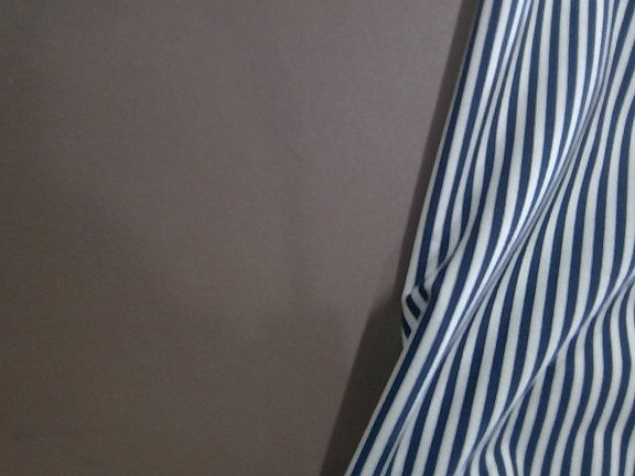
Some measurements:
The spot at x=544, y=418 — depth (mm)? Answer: 199 mm
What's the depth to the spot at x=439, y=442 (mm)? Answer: 184 mm
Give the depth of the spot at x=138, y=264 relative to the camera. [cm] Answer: 16.7 cm
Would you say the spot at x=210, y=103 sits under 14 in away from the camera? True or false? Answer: true
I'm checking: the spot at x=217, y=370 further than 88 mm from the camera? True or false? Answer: true
